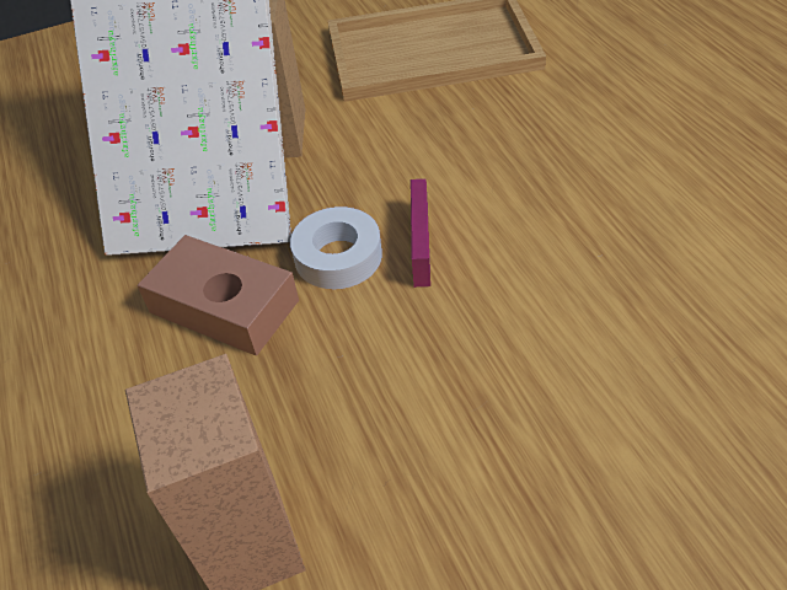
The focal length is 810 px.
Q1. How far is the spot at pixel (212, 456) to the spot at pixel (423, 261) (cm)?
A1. about 24 cm

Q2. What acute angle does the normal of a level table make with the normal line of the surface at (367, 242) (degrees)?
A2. about 0°

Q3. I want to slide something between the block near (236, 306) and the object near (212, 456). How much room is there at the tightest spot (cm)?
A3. about 10 cm

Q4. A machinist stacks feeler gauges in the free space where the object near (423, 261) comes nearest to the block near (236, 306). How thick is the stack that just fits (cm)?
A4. about 8 cm

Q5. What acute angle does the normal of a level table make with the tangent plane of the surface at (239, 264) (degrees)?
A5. about 90°

